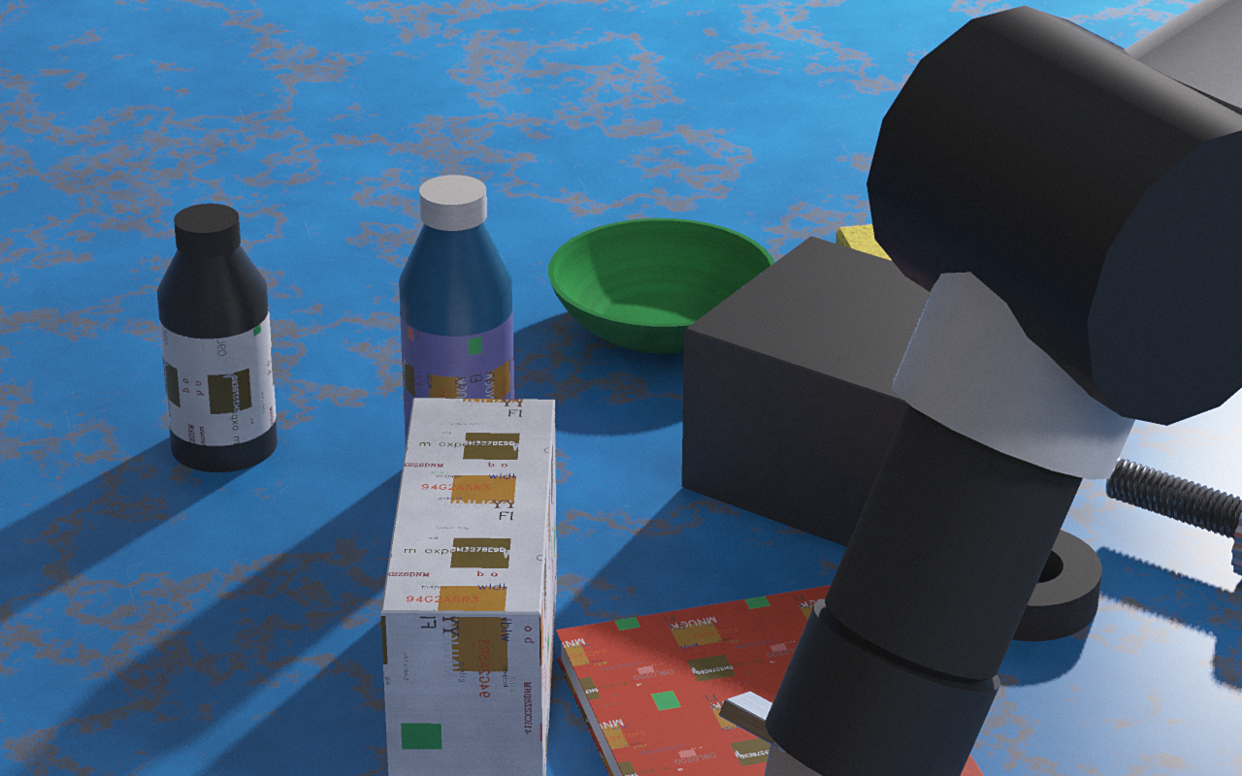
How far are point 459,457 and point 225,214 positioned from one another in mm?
210

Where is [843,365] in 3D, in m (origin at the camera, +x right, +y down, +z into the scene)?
(0.100, -0.010, 1.262)

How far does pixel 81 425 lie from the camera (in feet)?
4.53

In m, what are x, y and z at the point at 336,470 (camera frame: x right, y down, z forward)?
(-0.136, 0.040, 1.346)

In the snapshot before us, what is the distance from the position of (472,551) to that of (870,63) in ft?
2.41

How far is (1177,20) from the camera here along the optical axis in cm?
82.6

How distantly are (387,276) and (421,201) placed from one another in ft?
0.83

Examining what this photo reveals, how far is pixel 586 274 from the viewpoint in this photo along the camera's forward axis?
1.48 m

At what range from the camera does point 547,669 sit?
1.16 m

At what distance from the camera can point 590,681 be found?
117.6 cm

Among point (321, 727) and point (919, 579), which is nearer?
point (919, 579)

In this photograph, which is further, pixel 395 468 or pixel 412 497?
pixel 395 468

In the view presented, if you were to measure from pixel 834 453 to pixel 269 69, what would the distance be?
614 mm

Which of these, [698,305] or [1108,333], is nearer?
[1108,333]

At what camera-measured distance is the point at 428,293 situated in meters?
1.27

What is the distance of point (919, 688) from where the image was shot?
81.9cm

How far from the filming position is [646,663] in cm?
118.7
